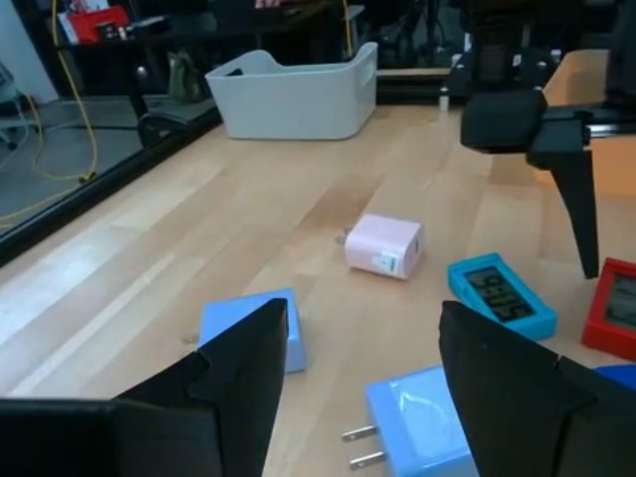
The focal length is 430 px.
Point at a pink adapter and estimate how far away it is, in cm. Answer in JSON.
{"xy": [384, 248], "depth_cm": 28.6}
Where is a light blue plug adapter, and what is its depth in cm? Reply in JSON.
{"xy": [416, 423], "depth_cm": 17.9}
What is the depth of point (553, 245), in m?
0.30
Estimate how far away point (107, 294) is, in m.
0.33
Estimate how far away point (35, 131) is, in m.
3.67
